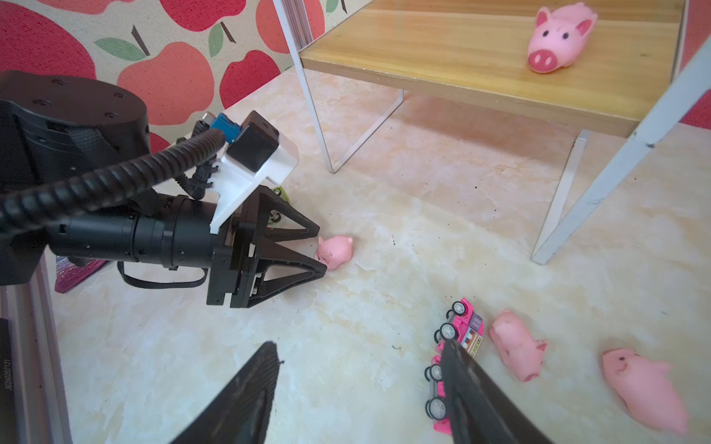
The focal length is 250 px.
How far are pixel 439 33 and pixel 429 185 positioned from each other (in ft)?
0.542

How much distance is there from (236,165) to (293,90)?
0.483 metres

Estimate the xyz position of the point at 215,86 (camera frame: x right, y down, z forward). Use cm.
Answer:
(-34.3, -28.8, 60.1)

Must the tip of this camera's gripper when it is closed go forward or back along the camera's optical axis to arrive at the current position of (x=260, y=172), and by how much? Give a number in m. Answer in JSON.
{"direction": "forward", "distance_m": 0.072}

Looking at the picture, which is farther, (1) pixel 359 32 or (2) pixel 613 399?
(1) pixel 359 32

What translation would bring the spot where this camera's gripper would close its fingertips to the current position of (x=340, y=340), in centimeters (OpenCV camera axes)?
(-1.7, 6.8, 15.4)

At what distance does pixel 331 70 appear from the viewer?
25.1 centimetres

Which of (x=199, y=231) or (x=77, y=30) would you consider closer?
(x=199, y=231)

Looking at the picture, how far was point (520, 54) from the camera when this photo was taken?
19.3 centimetres

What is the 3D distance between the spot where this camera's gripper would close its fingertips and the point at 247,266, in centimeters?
14.6

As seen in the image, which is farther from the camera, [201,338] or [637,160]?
[201,338]

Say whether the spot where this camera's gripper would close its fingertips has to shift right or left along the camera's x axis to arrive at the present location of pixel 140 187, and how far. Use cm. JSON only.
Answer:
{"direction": "left", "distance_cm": 8.7}

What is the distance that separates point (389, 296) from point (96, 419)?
1.026 feet

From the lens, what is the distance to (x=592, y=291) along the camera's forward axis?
0.774 ft

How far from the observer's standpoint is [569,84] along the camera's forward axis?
6.46 inches

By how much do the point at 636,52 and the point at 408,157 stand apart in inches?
9.56

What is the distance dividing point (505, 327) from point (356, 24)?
0.332 metres

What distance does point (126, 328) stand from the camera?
298mm

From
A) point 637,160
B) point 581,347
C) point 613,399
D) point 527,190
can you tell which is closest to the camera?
point 637,160

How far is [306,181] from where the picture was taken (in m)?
0.391

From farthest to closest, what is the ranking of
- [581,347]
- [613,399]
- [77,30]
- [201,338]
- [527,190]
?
[77,30]
[527,190]
[201,338]
[581,347]
[613,399]

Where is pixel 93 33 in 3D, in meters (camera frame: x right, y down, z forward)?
(-0.455, -0.289, 0.427)

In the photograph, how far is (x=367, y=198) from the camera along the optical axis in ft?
1.153

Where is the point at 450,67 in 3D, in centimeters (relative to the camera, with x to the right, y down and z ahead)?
(7.6, -11.1, 20.1)

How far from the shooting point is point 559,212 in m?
0.288

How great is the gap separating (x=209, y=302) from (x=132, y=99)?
0.144 meters

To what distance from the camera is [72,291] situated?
1.133ft
